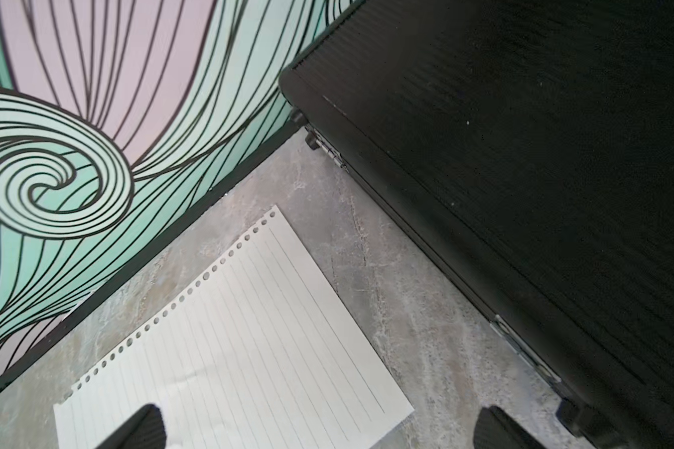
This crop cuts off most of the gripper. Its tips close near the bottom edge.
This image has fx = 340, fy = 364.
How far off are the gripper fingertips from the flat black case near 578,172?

14.7 centimetres.

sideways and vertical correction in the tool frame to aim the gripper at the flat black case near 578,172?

Right by 11.4 centimetres and up by 4.6 centimetres.

